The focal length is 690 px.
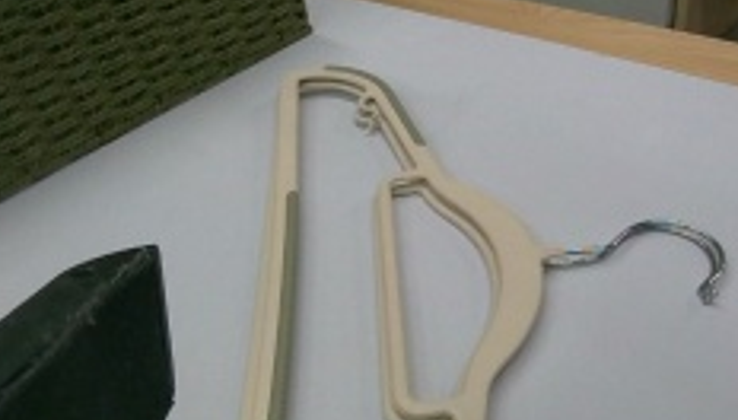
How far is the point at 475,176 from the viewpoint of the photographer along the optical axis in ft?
1.24

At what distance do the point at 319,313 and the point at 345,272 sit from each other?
28mm

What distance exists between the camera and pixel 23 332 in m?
0.07

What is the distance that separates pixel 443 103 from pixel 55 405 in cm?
39.1

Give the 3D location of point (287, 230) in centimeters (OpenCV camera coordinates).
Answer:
(-4.0, 1.1, 35.7)

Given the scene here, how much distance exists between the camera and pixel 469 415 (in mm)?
253

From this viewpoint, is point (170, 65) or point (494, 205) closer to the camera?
point (494, 205)

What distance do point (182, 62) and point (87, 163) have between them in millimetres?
95

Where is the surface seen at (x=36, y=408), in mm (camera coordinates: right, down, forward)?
(-31, 19, 67)

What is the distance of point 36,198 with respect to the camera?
43.1 cm

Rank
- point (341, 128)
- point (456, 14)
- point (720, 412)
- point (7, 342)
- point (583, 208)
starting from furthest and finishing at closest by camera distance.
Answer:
1. point (456, 14)
2. point (341, 128)
3. point (583, 208)
4. point (720, 412)
5. point (7, 342)

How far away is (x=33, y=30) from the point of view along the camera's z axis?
0.41m

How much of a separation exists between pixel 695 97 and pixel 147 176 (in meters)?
0.33

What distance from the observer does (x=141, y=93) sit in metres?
0.47

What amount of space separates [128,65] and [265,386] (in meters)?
0.27

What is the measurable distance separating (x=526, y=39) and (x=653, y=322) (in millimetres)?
276

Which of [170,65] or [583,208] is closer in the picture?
[583,208]

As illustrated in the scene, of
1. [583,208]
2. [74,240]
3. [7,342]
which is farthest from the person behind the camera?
[74,240]

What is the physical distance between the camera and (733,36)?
1.67 m

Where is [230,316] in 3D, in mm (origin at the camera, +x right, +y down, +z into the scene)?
(-63, 49, 323)

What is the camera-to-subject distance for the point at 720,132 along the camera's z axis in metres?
0.37

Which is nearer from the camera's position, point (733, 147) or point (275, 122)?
point (733, 147)

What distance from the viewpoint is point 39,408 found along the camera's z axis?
6.7 centimetres
